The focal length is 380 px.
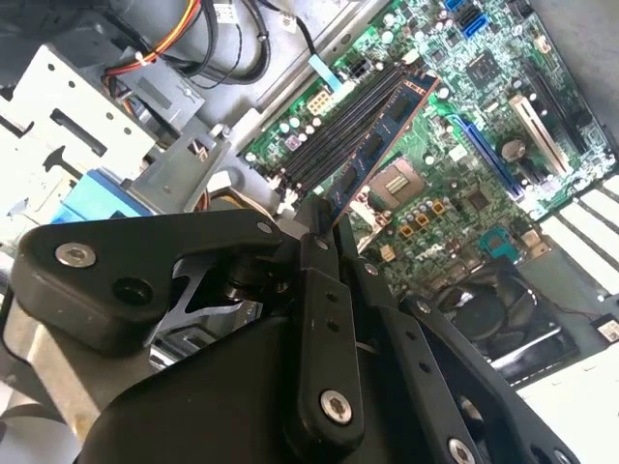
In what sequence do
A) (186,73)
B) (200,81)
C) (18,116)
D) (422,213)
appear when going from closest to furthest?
(18,116) < (186,73) < (200,81) < (422,213)

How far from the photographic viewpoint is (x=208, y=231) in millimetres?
96

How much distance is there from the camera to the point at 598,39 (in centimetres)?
24.4

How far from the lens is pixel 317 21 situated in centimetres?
30.2

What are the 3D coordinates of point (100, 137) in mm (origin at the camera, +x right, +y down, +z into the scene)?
(-104, -47, 190)

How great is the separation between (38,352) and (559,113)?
37.2 cm

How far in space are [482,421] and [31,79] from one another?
0.730ft

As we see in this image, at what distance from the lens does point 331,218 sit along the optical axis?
5.62 inches

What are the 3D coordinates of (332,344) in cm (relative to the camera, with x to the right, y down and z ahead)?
(0.5, 2.2, 7.5)

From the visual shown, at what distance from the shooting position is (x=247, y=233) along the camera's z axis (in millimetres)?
104

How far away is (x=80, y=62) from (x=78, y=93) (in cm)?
9.4

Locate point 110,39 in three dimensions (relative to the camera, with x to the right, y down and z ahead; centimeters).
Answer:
(-13.9, -13.5, 26.5)

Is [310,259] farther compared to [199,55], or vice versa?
[199,55]

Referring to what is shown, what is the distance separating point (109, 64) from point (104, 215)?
13.5 centimetres

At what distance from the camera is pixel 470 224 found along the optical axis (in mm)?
375

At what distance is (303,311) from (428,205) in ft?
0.98

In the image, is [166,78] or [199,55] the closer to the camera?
[166,78]

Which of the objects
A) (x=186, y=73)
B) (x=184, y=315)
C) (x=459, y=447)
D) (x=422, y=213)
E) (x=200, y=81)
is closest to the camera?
(x=459, y=447)

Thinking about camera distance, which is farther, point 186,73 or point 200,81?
point 200,81

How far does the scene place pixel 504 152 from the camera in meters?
0.33

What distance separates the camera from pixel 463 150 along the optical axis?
33.7 cm

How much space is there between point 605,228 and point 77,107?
388mm

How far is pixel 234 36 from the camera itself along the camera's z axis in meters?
0.31
